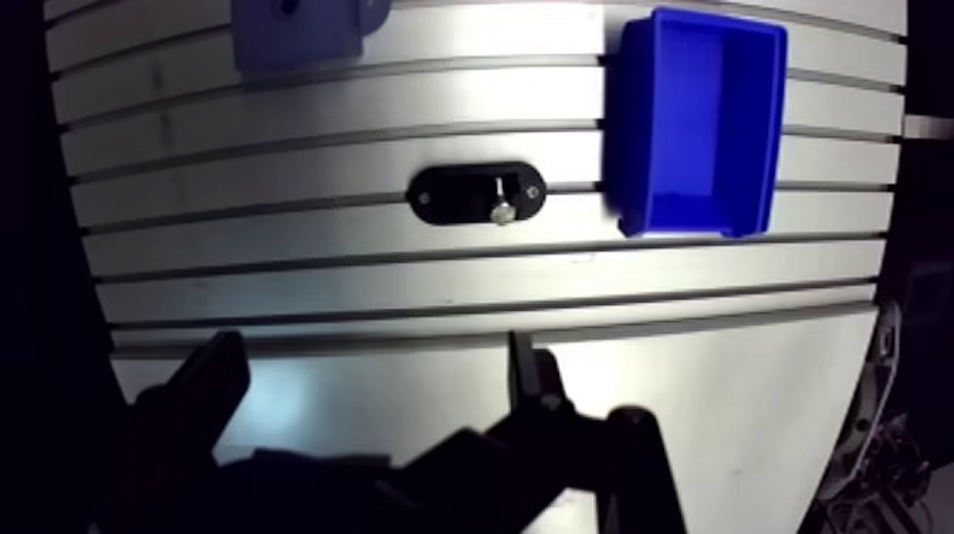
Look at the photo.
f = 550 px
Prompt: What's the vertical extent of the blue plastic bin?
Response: ~7.6cm

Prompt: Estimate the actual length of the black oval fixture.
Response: ~10.4cm

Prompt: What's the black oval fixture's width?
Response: ~4.3cm

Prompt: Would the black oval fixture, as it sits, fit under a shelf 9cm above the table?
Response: Yep

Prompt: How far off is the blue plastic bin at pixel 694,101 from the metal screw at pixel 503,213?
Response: ~18.3cm

